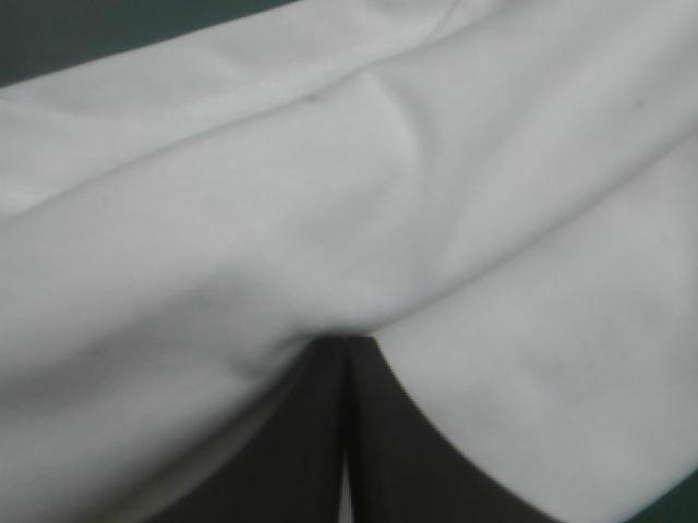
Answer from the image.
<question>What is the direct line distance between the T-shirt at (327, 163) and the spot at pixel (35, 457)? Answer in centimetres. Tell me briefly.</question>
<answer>The distance from the T-shirt at (327, 163) to the spot at pixel (35, 457) is 8.5 cm.</answer>
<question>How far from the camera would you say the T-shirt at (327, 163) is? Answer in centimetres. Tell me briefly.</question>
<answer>The distance between the lens and the T-shirt at (327, 163) is 12.7 cm.</answer>
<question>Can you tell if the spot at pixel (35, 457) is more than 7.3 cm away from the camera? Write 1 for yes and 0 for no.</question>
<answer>1</answer>
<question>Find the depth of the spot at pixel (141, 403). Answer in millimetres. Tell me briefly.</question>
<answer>The spot at pixel (141, 403) has a depth from the camera of 111 mm.</answer>
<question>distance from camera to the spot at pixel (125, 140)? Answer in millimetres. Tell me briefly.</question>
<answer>The distance from the camera to the spot at pixel (125, 140) is 119 mm.</answer>
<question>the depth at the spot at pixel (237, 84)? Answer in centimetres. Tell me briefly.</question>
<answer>From where the picture was taken, the spot at pixel (237, 84) is about 12.9 cm away.</answer>
